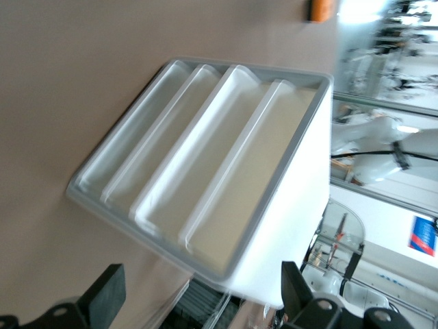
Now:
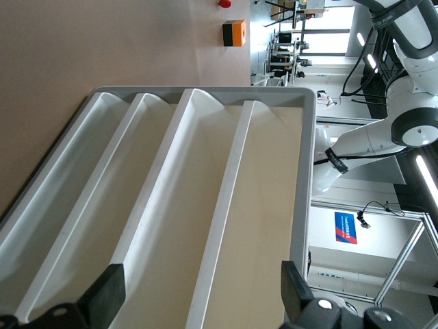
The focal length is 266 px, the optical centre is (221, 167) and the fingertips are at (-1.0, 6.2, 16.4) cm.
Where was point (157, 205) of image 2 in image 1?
[190, 153]
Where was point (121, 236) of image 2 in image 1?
[157, 167]
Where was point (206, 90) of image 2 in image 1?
[248, 67]
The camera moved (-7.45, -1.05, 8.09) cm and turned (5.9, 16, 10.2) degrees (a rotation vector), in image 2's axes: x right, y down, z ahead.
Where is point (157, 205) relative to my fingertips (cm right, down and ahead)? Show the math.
Match in image 1: (190, 153)
Lens distortion: small
With the camera's turn undone = (190, 153) rotated by (-5.9, -16, -10.2) degrees = (111, 194)
Shift in x = 111 - 157 = -46 px
Pixels from centre = 111 - 221 = -110 px
Depth = (focal length * move right - pixels from centre * move ahead) / shift = (266 * (-7.45) - (-110) * 8.09) / (-46) = (-1981.7 - (-889.9)) / (-46) = -1091.8 / (-46) = 23.7 cm
Right of the camera = (x - centre x) * depth / focal length = (157 - 221) * 23.7 / 266 = -5.7 cm
Down from the camera = (y - centre y) * depth / focal length = (205 - 167) * 23.7 / 266 = 3.4 cm
From the fingertips = (right, down, depth) - fingertips = (-5.7, 3.4, 23.7) - (-1.0, 6.2, 16.4) = (-4.7, -2.8, 7.3) cm
Between the fingers? no
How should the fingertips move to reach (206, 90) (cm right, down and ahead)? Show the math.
Match in image 1: (248, 67)
Lens distortion: small
With the camera's turn undone = (248, 67) rotated by (-5.9, -16, -10.2) degrees = (158, 99)
Shift in x = 158 - 206 = -48 px
Pixels from centre = 158 - 221 = -63 px
Depth = (focal length * move right - pixels from centre * move ahead) / shift = (266 * (-7.45) - (-63) * 8.09) / (-48) = (-1981.7 - (-509.67)) / (-48) = -1472.03 / (-48) = 30.7 cm
Right of the camera = (x - centre x) * depth / focal length = (206 - 221) * 30.7 / 266 = -1.7 cm
Down from the camera = (y - centre y) * depth / focal length = (90 - 167) * 30.7 / 266 = -8.9 cm
From the fingertips = (right, down, depth) - fingertips = (-1.7, -8.9, 30.7) - (-1.0, 6.2, 16.4) = (-0.7, -15.1, 14.3) cm
Between the fingers? no
